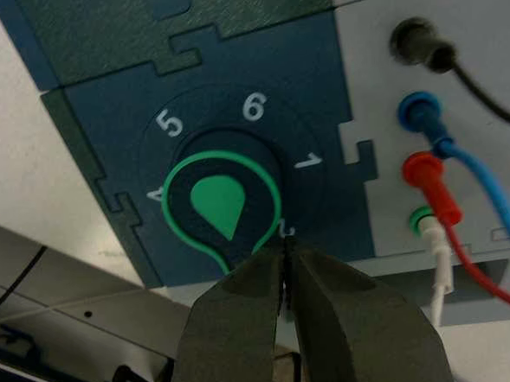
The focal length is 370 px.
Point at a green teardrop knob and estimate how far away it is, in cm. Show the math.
Position in the image: (220, 205)
Opposite edges: (178, 163), (273, 232)
Size in pixels = sqrt((273 - 178)^2 + (232 - 163)^2) = 117 px
True size ≈ 4.1 cm
Depth = focal length * true size / size in pixels = 370 * 4.1 / 117 = 13.0 cm
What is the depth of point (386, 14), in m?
0.11
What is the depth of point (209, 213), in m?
0.13
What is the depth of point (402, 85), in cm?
12.2
